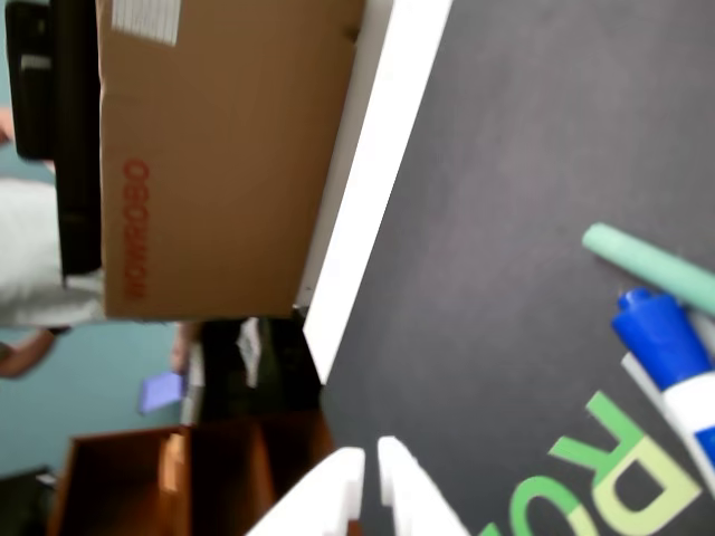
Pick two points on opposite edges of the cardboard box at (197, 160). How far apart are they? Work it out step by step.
Physical size ≈ 23.0 cm
Edge pixels: (101, 160), (330, 160)
Size in the image = 330 - 101 = 229 px
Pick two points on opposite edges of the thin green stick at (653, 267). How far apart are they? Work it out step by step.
Physical size ≈ 1.0 cm
Edge pixels: (646, 281), (663, 249)
Size in the image = sqrt((663 - 646)^2 + (281 - 249)^2) = 36 px
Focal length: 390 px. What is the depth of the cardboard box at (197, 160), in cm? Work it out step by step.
Distance = focal length * physical size / size in the image = 390 * 23.0 / 229 = 39.2 cm
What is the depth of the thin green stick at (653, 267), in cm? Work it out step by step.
Distance = focal length * physical size / size in the image = 390 * 1.0 / 36 = 10.8 cm
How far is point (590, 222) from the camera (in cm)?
14.2
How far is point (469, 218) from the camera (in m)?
0.197
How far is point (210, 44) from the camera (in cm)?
35.9
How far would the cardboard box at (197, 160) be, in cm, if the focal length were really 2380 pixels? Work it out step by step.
Distance = focal length * physical size / size in the image = 2380 * 23.0 / 229 = 239.0 cm
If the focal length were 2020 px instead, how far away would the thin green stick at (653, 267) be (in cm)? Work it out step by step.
Distance = focal length * physical size / size in the image = 2020 * 1.0 / 36 = 56.1 cm
